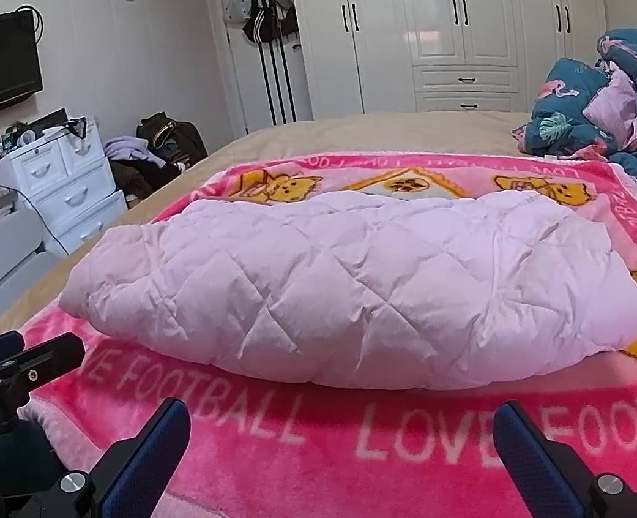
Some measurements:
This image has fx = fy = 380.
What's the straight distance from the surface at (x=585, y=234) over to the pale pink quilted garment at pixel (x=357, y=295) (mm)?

205 mm

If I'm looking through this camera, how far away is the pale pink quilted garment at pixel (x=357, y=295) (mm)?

I'd say 284 mm.

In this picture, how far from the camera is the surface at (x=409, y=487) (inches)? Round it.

Approximately 9 in.

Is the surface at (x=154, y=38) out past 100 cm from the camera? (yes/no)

yes

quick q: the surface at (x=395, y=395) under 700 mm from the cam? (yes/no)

yes

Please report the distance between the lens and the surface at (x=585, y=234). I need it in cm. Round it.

Roughly 26 cm.

